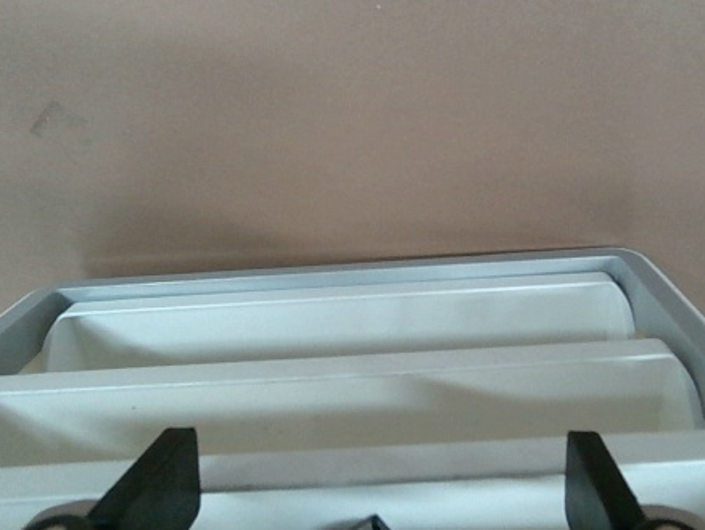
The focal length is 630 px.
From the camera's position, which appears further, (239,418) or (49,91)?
(49,91)

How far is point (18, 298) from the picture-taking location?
0.33 meters

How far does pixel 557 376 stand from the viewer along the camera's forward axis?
0.690 feet

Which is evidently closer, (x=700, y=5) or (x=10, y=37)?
(x=700, y=5)

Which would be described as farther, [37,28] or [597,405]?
[37,28]

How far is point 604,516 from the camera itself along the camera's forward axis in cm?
11.7

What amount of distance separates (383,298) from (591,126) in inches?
4.72

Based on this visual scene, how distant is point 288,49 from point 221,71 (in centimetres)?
3.1

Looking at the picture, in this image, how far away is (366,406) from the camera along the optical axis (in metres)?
0.22

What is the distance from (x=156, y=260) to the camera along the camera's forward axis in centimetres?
31.3

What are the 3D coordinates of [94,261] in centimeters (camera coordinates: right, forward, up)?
(-12.4, 31.7, 0.2)

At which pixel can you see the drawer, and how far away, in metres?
(385, 498), 0.160 metres

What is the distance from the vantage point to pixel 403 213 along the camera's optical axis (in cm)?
29.0

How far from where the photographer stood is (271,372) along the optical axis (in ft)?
0.74

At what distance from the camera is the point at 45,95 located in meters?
0.29

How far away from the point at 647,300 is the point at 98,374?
0.696ft

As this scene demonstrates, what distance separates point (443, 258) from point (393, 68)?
91 mm

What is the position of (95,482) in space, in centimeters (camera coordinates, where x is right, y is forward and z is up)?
(-6.1, 15.9, -5.2)
